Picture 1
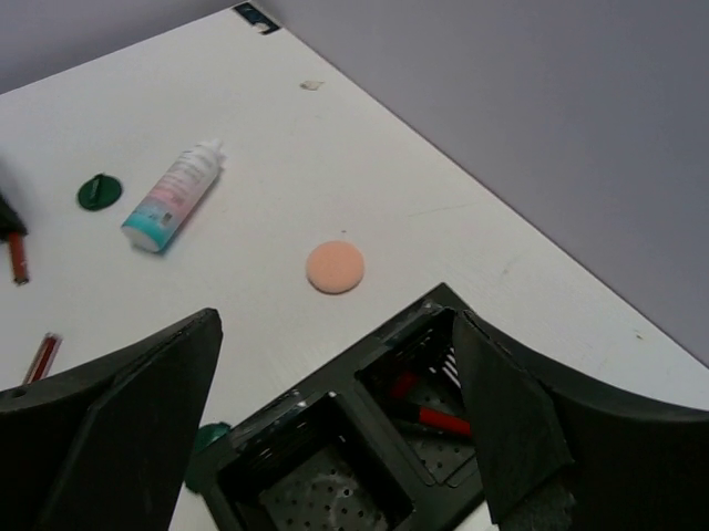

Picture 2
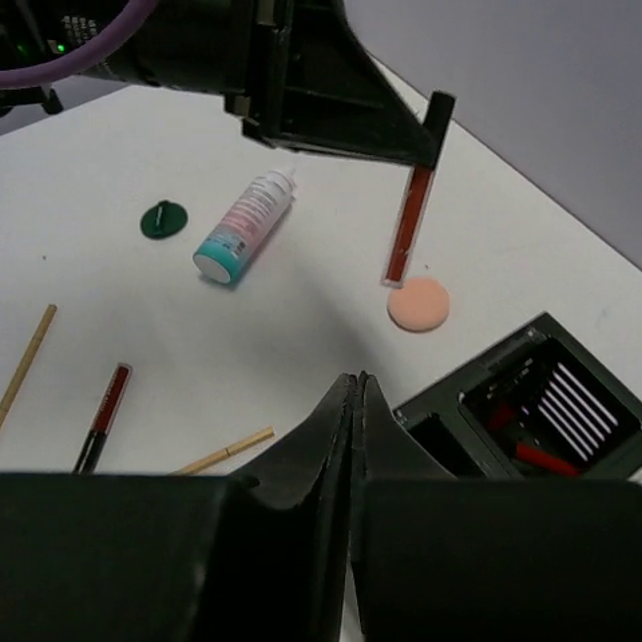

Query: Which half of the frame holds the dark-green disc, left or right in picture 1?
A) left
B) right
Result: A
